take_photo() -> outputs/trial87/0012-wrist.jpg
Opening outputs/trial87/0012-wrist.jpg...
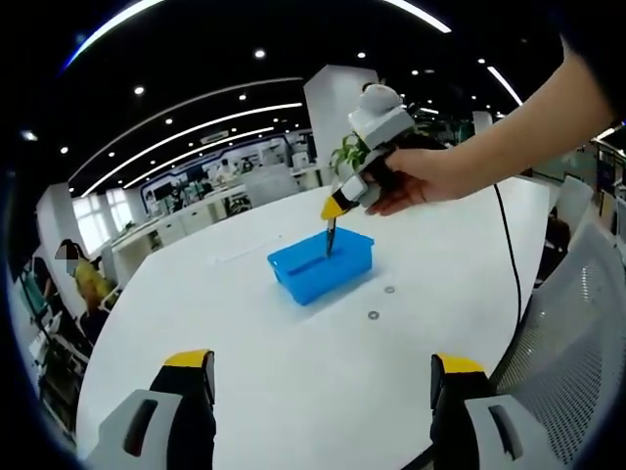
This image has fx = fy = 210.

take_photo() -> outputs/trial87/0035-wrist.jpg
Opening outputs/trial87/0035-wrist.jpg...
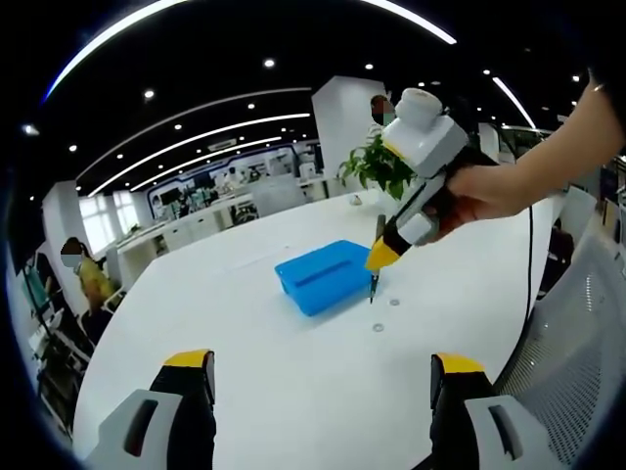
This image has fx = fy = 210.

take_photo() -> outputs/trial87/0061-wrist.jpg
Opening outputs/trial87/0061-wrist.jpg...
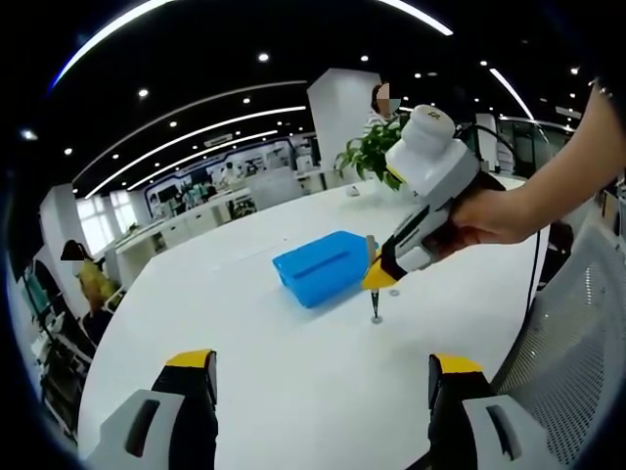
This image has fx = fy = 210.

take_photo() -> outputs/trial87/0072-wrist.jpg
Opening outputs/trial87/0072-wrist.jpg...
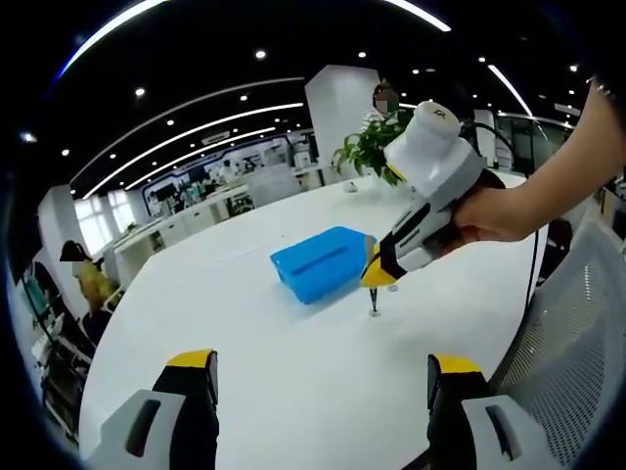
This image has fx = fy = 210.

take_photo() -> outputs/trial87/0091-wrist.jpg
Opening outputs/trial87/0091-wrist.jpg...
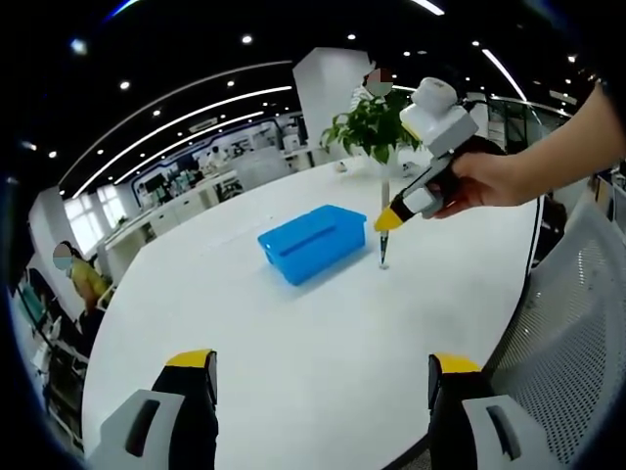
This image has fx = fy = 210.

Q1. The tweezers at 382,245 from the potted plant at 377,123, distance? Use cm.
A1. ~48cm

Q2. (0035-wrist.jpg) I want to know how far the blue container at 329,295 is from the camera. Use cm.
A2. Roughly 33cm.

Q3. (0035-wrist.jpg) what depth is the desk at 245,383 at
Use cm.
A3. About 22cm.

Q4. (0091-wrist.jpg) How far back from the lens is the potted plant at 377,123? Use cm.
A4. Its depth is about 54cm.

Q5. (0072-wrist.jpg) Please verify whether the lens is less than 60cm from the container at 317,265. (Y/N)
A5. Y

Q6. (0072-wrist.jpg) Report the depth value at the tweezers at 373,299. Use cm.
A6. I'd estimate 27cm.

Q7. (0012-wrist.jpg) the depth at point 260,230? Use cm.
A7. 70cm.

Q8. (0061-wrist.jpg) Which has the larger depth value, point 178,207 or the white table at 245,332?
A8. Point 178,207 lies farther out.

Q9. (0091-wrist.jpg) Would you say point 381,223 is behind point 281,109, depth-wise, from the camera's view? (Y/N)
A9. N

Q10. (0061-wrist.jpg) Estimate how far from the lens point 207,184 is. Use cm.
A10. Roughly 438cm.

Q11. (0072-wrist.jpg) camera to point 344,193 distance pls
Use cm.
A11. Its depth is about 95cm.

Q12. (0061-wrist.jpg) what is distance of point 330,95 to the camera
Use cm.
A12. 253cm or so.

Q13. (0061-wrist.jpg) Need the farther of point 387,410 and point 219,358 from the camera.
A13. That's point 219,358.

